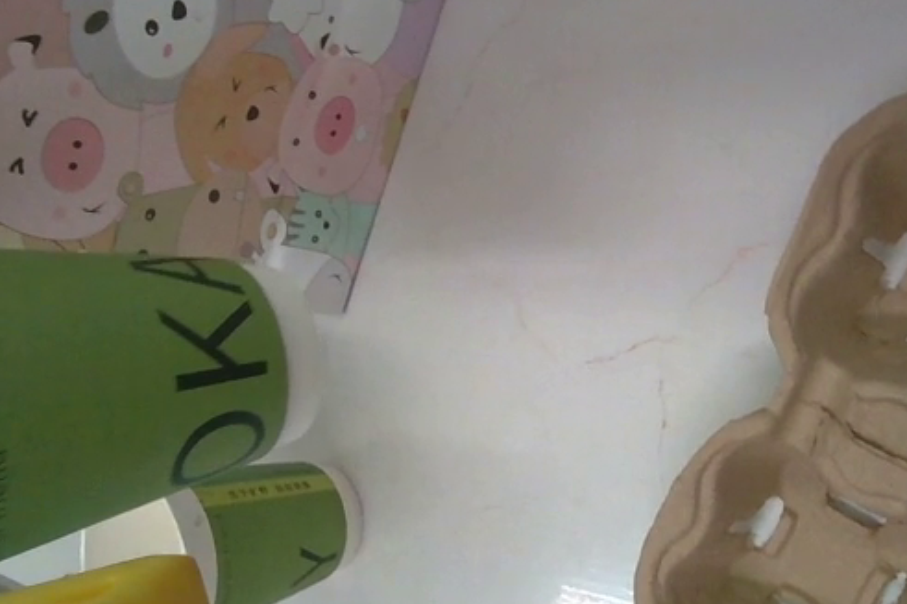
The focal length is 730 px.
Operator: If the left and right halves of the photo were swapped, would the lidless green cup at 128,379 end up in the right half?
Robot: yes
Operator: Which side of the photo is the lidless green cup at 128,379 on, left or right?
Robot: left
